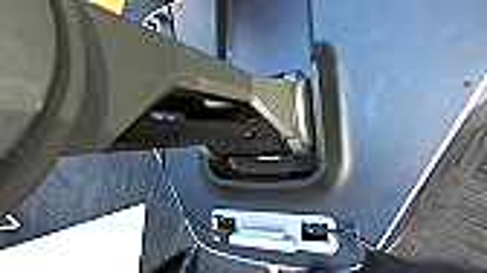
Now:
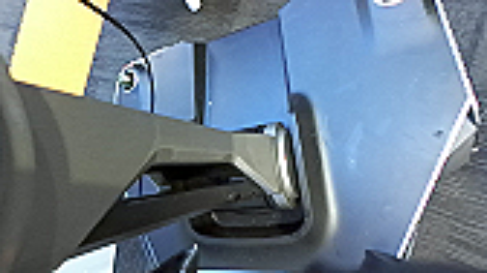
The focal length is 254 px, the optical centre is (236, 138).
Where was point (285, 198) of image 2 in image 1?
[300, 144]
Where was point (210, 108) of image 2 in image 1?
[230, 59]
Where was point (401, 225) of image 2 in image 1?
[413, 174]
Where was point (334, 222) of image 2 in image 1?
[347, 169]
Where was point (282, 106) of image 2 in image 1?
[304, 54]
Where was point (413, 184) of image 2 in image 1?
[431, 135]
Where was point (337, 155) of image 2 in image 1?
[356, 105]
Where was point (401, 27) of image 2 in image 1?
out of view
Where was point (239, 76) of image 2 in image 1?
[261, 26]
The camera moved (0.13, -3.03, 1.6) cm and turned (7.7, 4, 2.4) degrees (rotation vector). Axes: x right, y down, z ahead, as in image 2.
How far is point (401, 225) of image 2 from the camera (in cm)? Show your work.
Same point in image 1: (413, 174)
Lens distortion: small
With the camera's turn undone = (413, 174) rotated by (-7.7, -4, -2.4) degrees = (394, 200)
Disparity in y = 200 - 225 = -25 px
Pixels from centre = 200 - 138 = 62 px
Depth = (focal length * move down - pixels from centre * move ahead) / disparity = (254 * (-3.03) - 62 * 1.6) / (-25) = (-769.62 - 99.2) / (-25) = -868.82 / (-25) = 34.8 cm
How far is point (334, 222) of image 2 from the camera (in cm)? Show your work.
Same point in image 1: (347, 169)
Lens distortion: small
With the camera's turn undone = (347, 169) rotated by (-7.7, -4, -2.4) degrees = (331, 199)
Disparity in y = 199 - 222 = -23 px
Pixels from centre = 199 - 138 = 61 px
Depth = (focal length * move down - pixels from centre * move ahead) / disparity = (254 * (-3.03) - 61 * 1.6) / (-23) = (-769.62 - 97.6) / (-23) = -867.22 / (-23) = 37.7 cm
